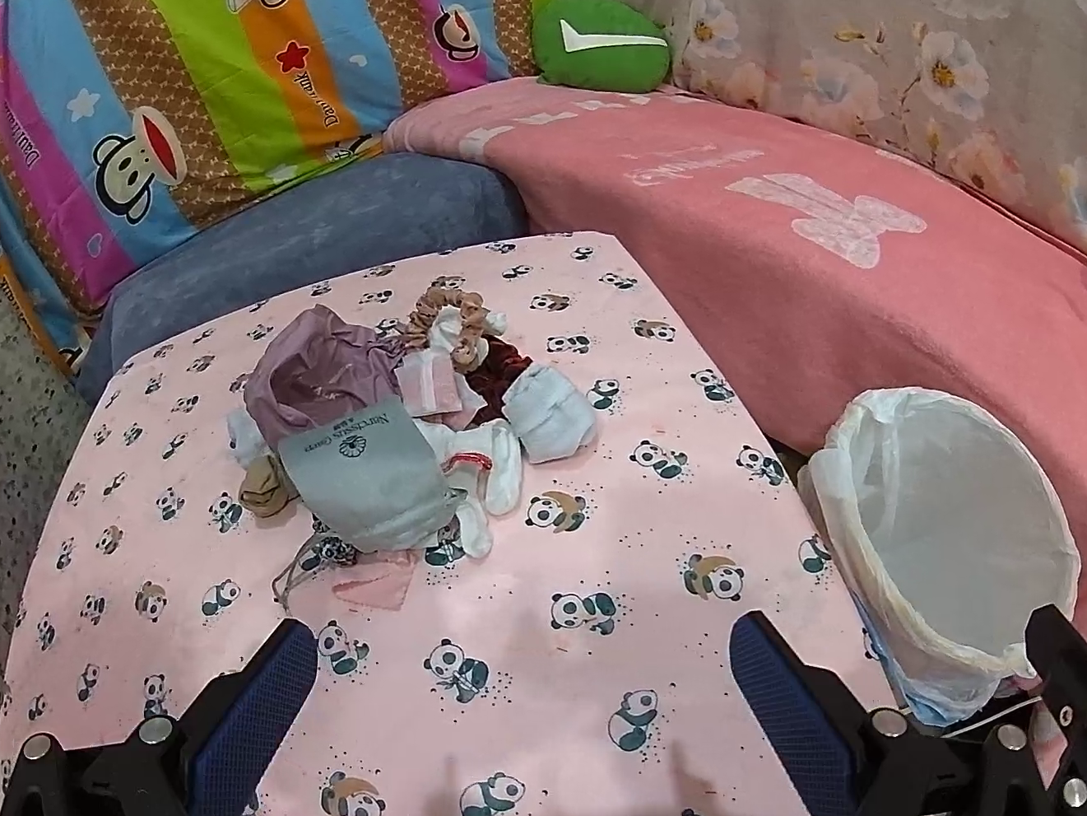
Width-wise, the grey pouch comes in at 7cm.
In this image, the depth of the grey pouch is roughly 25cm.
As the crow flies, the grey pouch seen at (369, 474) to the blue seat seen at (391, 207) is 63cm.
